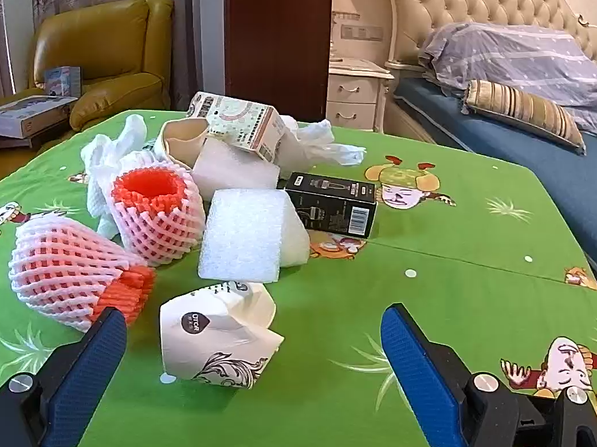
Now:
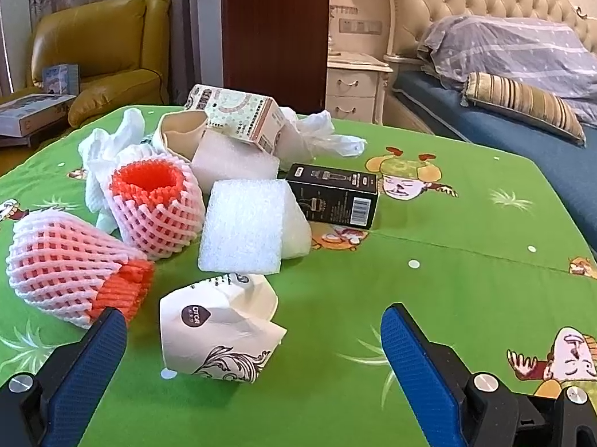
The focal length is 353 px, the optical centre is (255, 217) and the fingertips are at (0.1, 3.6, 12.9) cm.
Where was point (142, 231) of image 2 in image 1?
[143, 238]
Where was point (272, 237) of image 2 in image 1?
[271, 246]
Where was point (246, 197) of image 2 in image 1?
[245, 206]
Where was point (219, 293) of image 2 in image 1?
[218, 301]
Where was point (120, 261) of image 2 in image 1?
[121, 267]
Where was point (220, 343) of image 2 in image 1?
[219, 349]
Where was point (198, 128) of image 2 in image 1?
[199, 136]
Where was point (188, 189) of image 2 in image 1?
[188, 197]
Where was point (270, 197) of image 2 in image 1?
[269, 207]
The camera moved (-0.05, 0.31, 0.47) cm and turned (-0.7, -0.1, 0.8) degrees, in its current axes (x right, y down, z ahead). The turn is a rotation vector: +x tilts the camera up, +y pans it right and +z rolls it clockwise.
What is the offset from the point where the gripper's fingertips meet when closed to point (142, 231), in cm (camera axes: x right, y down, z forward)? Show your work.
Match in image 1: (143, 238)
Lens distortion: small
With the camera's turn undone = (143, 238) rotated by (0.7, 0.1, -0.8) degrees = (144, 235)
Parallax in y = 235 - 231 = 4 px, too small to triangulate
Estimated depth ≈ 25.5 cm
Right of the camera ≈ -8.5 cm
Down from the camera ≈ 1.0 cm
Offset = (right, down, depth) - fingertips = (-8.5, 1.0, 25.5) - (0.1, 3.6, 12.9) = (-8.6, -2.6, 12.6) cm
Would the fingertips close on that exact spot? no
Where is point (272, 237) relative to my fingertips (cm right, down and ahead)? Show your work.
Match in image 1: (271, 246)
Lens distortion: small
With the camera's turn undone = (271, 246) rotated by (0.7, 0.1, -0.8) degrees = (272, 241)
Parallax in y = 241 - 237 = 4 px, too small to triangulate
Estimated depth ≈ 20.1 cm
Right of the camera = (x - centre x) * depth / focal length = (272 - 255) * 20.1 / 353 = 1.0 cm
Down from the camera = (y - centre y) * depth / focal length = (237 - 217) * 20.1 / 353 = 1.1 cm
Offset = (right, down, depth) - fingertips = (1.0, 1.1, 20.1) - (0.1, 3.6, 12.9) = (0.9, -2.5, 7.2) cm
Would the fingertips close on that exact spot? no
